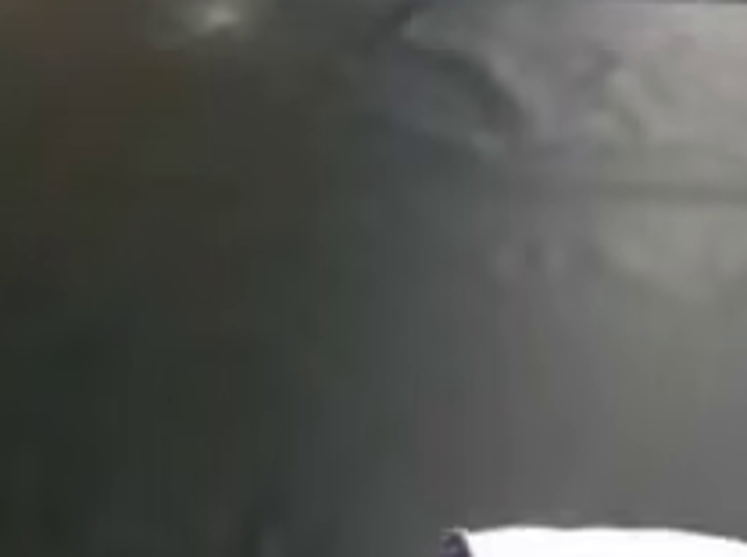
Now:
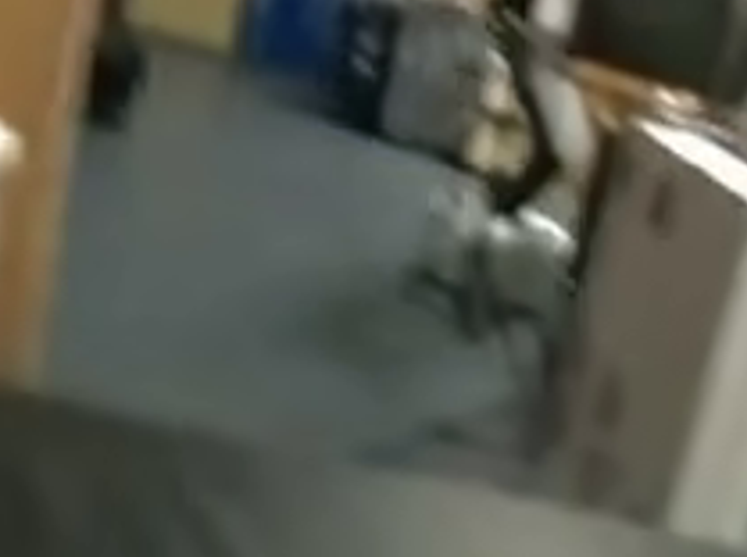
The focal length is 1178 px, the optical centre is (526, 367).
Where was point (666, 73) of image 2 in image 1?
out of view
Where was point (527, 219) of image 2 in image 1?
out of view
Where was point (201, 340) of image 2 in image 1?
out of view
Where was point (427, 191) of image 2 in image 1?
out of view
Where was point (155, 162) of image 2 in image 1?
out of view
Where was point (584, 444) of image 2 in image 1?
out of view
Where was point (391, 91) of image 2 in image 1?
out of view
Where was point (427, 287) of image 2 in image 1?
out of view
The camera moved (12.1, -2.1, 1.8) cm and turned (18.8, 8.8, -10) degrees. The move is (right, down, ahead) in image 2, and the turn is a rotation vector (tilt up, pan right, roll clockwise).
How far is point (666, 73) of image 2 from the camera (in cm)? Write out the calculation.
Same point in image 1: out of view, so can't triangulate
Estimated depth ≈ 220.6 cm
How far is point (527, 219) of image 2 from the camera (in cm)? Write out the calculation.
Same point in image 1: out of view, so can't triangulate
Estimated depth ≈ 397.8 cm
